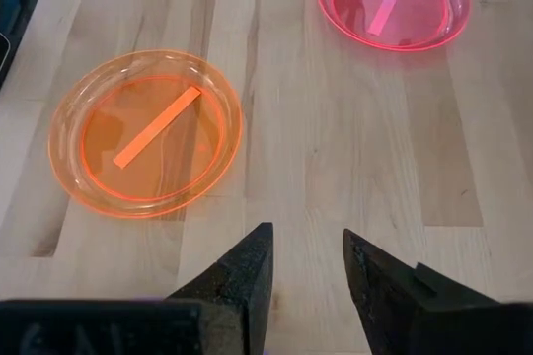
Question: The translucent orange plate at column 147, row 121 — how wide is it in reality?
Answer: 16.1 cm

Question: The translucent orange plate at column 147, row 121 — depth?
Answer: 27.7 cm

